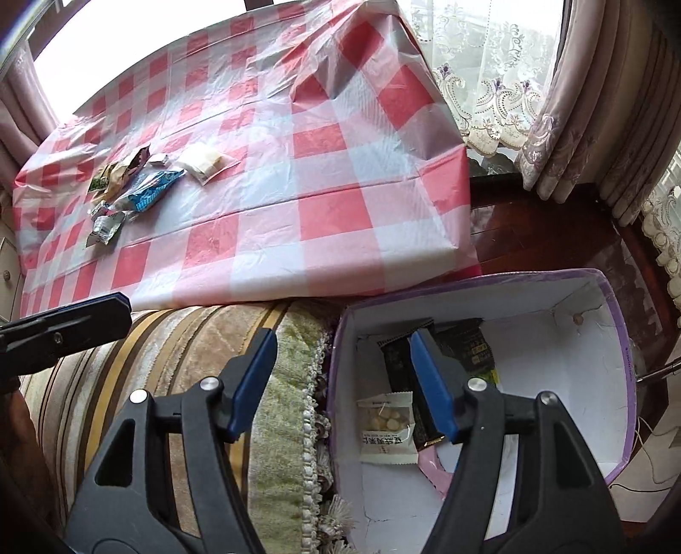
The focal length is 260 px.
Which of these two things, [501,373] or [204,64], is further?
[204,64]

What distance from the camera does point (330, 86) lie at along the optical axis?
29.2 centimetres

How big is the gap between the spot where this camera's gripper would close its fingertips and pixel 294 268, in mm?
78

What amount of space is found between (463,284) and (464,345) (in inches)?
4.32

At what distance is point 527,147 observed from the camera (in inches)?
31.79

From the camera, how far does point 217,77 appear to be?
1.254 ft

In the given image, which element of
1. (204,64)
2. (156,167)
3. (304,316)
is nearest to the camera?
(304,316)

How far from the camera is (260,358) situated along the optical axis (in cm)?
9.6

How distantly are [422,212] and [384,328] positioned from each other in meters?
0.129

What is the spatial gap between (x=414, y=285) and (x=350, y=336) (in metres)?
0.068

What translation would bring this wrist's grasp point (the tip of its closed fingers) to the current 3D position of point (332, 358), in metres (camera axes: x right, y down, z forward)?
(-0.010, 0.032, 0.056)

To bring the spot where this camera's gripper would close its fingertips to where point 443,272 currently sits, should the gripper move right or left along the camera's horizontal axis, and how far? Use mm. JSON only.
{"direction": "right", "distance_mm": 78}

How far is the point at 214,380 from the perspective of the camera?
75 mm

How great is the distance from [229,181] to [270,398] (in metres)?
0.223

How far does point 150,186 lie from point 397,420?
383 mm

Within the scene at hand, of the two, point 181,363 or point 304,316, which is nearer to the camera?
point 181,363

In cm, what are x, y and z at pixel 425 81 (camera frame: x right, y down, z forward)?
(8.3, -18.7, 21.0)

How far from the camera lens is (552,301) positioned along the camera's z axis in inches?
10.15

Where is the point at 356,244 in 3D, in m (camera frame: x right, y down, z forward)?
(0.009, -0.015, 0.197)

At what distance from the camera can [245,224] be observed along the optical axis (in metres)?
0.220

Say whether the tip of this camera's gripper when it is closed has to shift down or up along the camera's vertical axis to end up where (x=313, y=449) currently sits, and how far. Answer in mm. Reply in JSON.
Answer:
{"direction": "down", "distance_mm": 69}

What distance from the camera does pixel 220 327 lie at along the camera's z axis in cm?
15.3

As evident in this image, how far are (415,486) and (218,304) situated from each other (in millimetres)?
271

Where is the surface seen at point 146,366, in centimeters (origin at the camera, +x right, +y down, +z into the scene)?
(-11.7, 6.0, 11.5)

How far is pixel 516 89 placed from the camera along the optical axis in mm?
668

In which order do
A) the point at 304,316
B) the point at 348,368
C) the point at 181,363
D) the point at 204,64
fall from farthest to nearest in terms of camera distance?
the point at 204,64, the point at 348,368, the point at 304,316, the point at 181,363

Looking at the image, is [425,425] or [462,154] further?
[425,425]
